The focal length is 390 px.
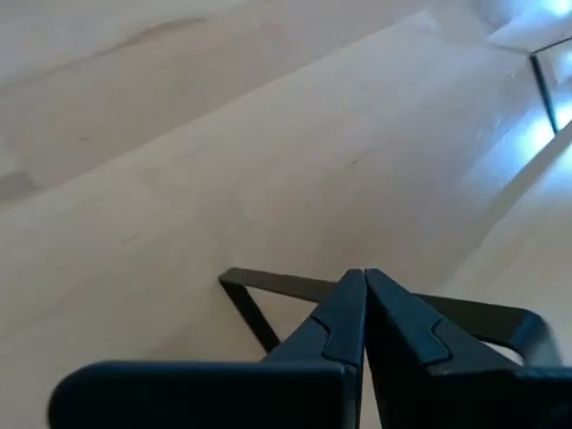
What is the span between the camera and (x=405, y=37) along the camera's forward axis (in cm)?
31.9

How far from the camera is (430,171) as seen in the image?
328mm

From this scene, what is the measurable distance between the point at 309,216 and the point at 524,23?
1.212ft

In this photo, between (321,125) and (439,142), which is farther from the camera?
(439,142)

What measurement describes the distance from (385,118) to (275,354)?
0.901 feet

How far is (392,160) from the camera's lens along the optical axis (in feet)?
1.004

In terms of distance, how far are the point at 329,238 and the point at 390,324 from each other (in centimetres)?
20.1

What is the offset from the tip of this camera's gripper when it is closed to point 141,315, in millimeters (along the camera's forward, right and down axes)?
(105, -98, 34)

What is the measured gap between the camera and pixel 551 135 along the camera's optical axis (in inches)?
17.12

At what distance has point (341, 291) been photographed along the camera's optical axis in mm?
87

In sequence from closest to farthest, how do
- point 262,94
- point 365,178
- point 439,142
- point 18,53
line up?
point 18,53, point 262,94, point 365,178, point 439,142

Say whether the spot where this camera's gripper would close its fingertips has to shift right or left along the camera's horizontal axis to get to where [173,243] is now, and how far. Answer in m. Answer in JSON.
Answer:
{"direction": "left", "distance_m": 0.083}

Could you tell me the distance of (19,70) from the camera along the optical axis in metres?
0.193

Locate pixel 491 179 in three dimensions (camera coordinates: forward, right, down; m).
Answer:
(0.371, 0.208, -0.036)

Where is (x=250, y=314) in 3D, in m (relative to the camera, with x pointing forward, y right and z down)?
(0.242, -0.021, 0.062)

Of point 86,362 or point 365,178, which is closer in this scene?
point 86,362

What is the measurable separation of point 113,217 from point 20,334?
6.6cm

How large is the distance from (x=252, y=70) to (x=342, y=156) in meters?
0.086

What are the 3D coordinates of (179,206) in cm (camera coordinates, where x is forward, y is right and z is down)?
(22.5, -5.9, -0.4)

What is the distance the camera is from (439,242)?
1.079ft

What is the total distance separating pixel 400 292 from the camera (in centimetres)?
8.5

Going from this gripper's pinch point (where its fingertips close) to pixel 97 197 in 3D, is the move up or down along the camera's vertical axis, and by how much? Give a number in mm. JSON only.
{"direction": "up", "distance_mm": 29}

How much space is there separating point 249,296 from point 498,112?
322 mm

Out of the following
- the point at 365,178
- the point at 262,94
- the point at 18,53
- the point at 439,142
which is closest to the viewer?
the point at 18,53

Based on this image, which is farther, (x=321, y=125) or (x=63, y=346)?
(x=321, y=125)

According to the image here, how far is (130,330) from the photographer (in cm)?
21.0

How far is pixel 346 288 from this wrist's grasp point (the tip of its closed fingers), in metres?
0.021
